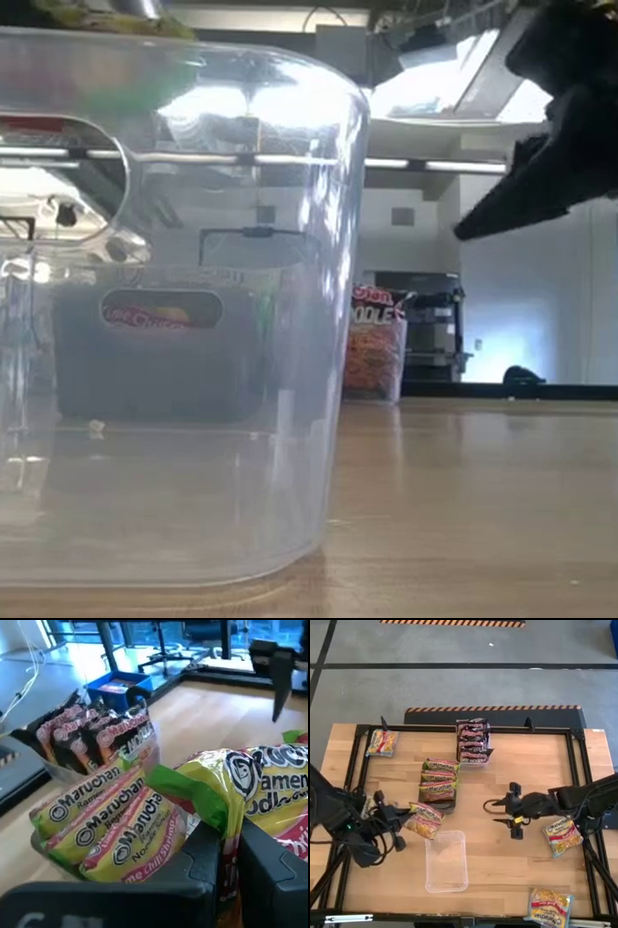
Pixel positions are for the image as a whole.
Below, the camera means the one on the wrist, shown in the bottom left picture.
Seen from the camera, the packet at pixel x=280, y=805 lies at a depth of 11 cm.
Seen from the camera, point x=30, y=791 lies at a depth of 52 cm.
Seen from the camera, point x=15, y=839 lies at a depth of 45 cm.
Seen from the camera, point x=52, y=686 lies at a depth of 364 cm.
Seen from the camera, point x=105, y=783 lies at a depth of 34 cm.
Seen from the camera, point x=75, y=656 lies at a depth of 457 cm.
